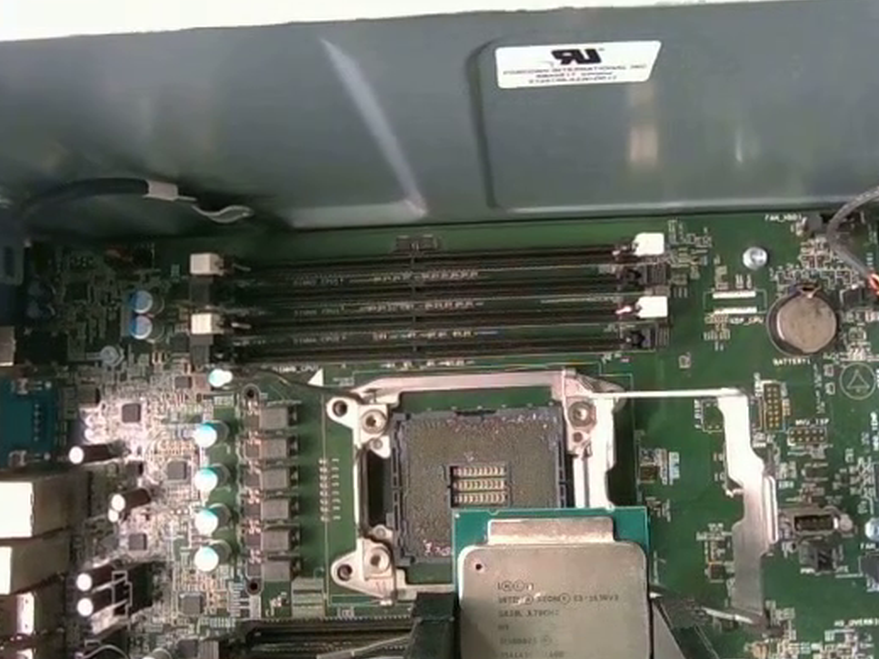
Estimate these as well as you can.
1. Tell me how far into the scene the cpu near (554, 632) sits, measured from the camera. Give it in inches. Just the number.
5.6
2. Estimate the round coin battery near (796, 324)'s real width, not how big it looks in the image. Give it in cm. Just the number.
2.3
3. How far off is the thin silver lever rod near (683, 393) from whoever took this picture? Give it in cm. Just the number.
22.9
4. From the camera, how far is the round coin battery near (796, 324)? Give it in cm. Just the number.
22.6
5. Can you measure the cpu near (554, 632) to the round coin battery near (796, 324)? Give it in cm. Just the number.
13.9
